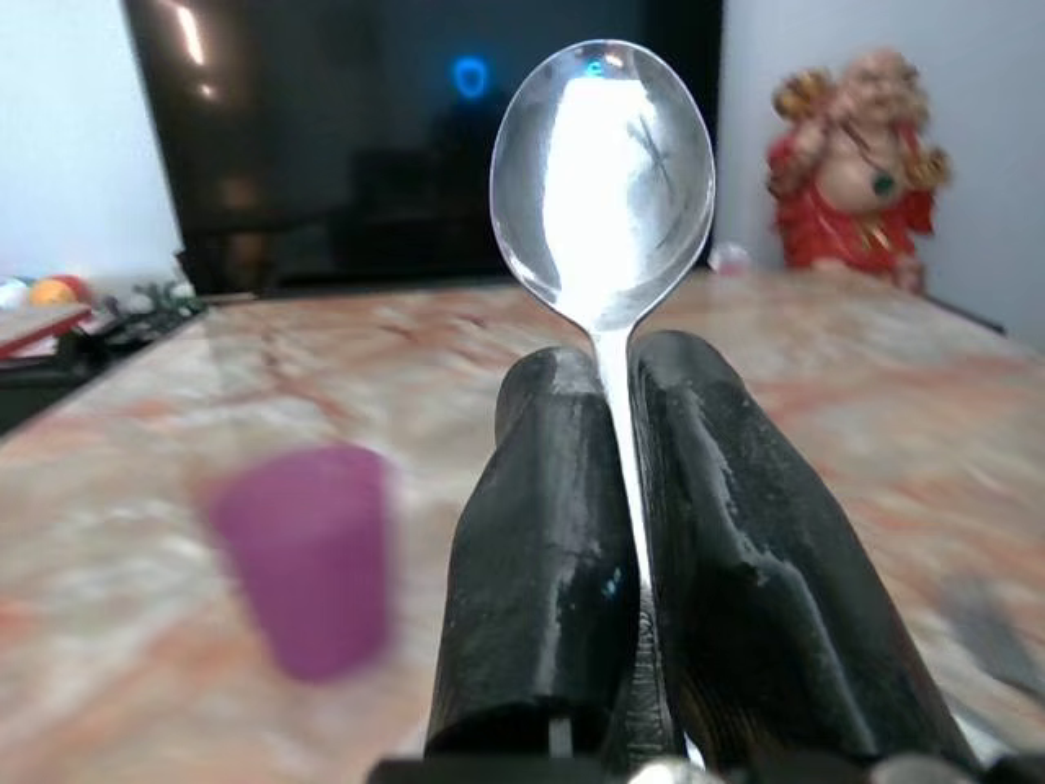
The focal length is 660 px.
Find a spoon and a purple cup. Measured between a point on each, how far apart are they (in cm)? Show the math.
Spoon: at (604, 164), depth ≈ 11.4 cm
Purple cup: at (314, 616), depth ≈ 26.1 cm
Gap in the image plane ≈ 16.2 cm
Depth gap = 26.1 - 11.4 = 14.7 cm
Distance = √(gap in the image plane² + depth gap²) = √(16.2² + 14.7²) = 21.9 cm
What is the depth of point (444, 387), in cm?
59.2
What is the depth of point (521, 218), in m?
0.118
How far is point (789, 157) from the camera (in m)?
1.227
